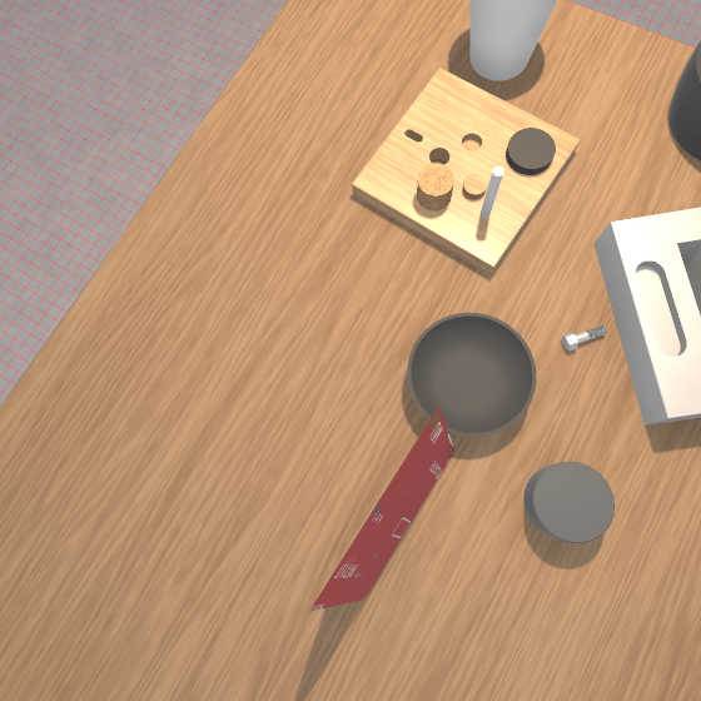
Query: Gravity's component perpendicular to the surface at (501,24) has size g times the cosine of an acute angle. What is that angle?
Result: About 83 deg
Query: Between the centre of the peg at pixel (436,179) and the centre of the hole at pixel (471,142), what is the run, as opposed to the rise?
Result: About 6.3cm
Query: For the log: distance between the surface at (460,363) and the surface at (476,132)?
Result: About 21.4cm
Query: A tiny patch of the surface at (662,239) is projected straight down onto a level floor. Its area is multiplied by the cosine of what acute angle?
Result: About 0 deg
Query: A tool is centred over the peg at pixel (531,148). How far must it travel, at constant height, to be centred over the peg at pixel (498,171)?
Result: About 7.1cm
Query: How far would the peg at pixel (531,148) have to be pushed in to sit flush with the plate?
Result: About 1.0cm
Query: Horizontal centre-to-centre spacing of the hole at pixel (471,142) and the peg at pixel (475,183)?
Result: About 4.7cm
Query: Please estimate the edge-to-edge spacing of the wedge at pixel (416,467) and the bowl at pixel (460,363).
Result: About 0.5cm
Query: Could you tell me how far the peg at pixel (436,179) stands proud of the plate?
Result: About 2.6cm
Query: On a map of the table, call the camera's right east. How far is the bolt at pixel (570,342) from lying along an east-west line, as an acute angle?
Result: About 19 deg
